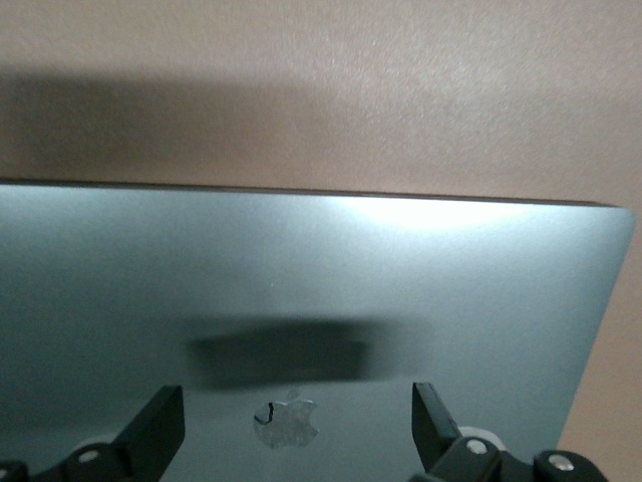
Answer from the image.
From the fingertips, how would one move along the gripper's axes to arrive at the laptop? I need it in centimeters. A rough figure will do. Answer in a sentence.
The move is 0 centimetres to the left, 3 centimetres up and 1 centimetre forward.
